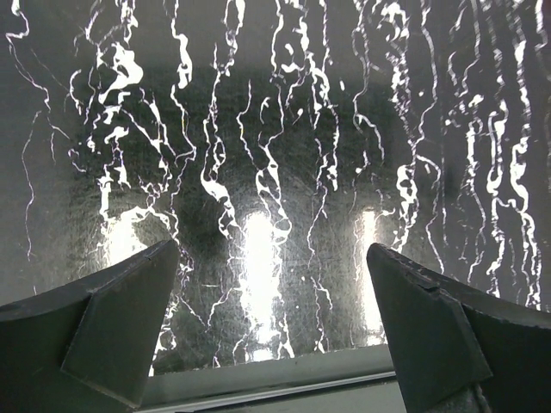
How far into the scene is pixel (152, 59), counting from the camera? 31.9 cm.
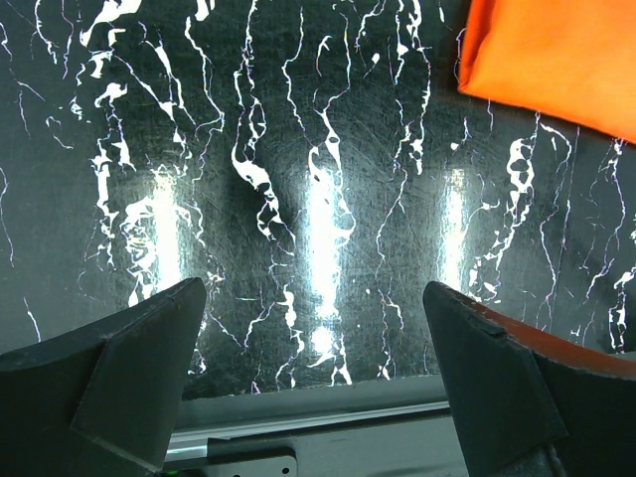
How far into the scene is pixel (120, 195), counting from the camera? 26.4 cm.
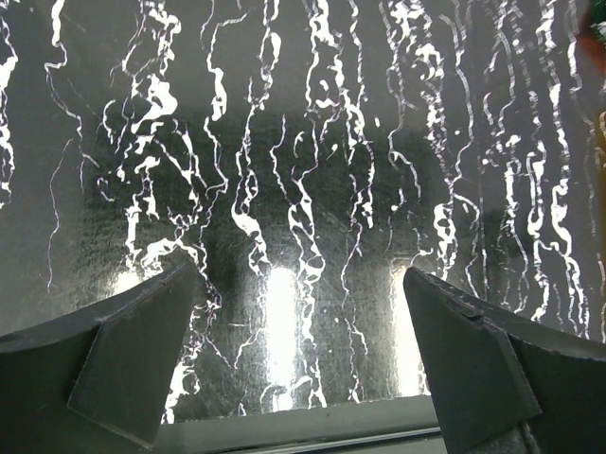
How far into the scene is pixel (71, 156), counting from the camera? 31.6 cm.
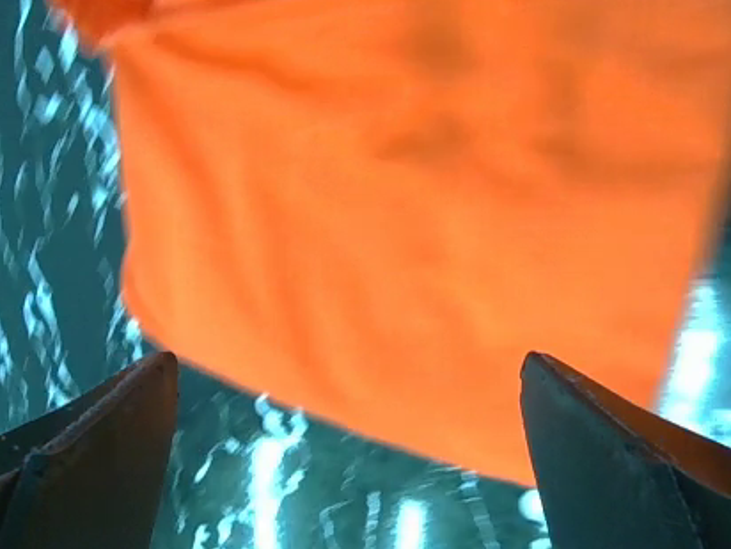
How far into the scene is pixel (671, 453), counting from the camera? 9.0 cm.
